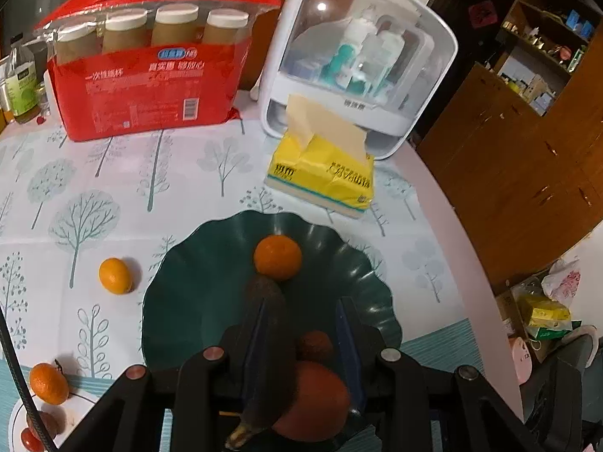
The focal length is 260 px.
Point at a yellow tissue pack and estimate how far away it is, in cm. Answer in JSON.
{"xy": [321, 164], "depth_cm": 30.4}
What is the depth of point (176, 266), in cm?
21.8
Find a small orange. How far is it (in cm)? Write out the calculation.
Location: (276, 252)
Endpoints: (253, 257), (301, 257)
Size in the image = 301 − 253 = 48 px
True size ≈ 4.5 cm
Depth = focal length × true size / size in the image = 260 × 4.5 / 48 = 24.4 cm
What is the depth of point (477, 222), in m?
1.517
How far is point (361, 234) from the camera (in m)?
0.338
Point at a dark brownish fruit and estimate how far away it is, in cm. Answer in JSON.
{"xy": [317, 414], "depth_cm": 14.6}
